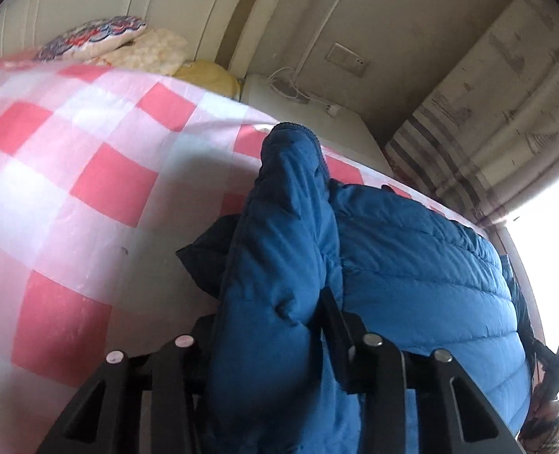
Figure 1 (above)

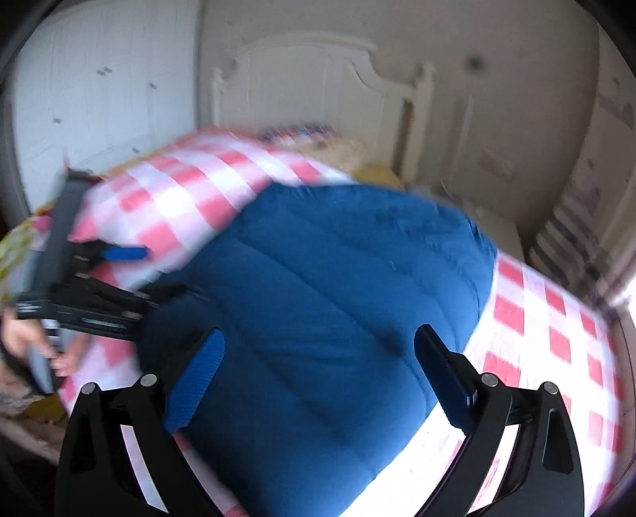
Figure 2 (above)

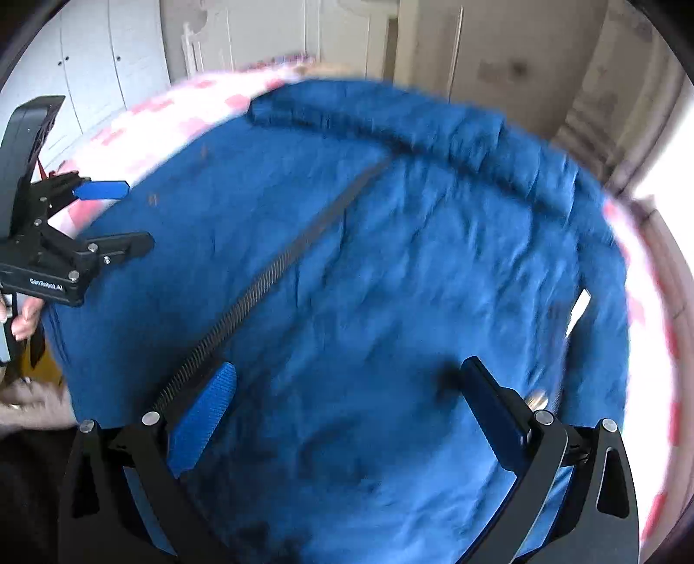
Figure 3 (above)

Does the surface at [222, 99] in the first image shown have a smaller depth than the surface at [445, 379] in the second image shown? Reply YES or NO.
NO
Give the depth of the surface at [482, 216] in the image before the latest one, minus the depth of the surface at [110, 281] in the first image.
70.2 cm
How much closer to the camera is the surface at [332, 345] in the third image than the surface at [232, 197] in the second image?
27.8 cm
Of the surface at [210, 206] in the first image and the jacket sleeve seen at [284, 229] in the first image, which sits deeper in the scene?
The surface at [210, 206] in the first image
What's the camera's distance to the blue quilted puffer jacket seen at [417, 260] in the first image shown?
About 16.6 cm
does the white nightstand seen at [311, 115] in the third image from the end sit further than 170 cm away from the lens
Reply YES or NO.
NO
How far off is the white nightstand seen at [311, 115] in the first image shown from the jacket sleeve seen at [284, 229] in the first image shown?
About 73.2 cm
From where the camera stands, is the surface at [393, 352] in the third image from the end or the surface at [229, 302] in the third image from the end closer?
The surface at [393, 352] in the third image from the end
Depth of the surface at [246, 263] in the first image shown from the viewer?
About 9.9 cm
